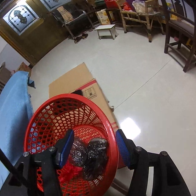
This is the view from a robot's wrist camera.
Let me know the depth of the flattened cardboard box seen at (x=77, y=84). Looks like 38.5 cm.
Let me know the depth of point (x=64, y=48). Looks like 168.9 cm.
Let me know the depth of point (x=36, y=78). Looks like 155.4 cm.
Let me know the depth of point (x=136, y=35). Looks like 113.4 cm.
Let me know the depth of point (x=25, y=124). Looks like 20.6 cm.
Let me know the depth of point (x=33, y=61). Looks like 196.4 cm.
